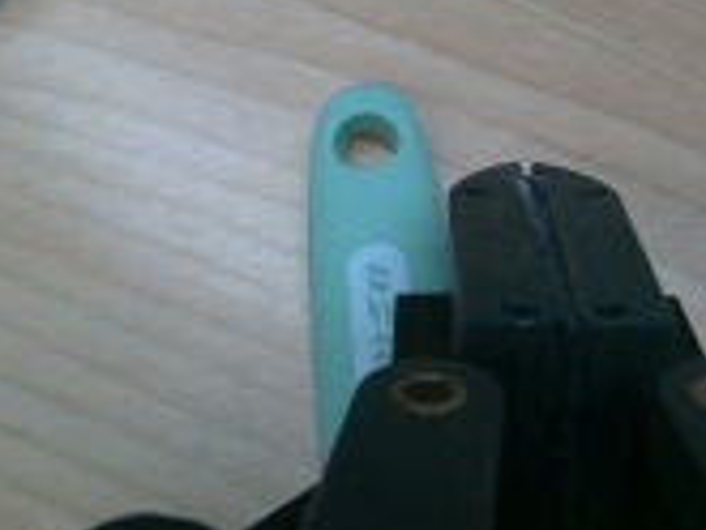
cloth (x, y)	can't see any cloth
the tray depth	tray not visible
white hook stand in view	no
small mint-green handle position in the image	(365, 250)
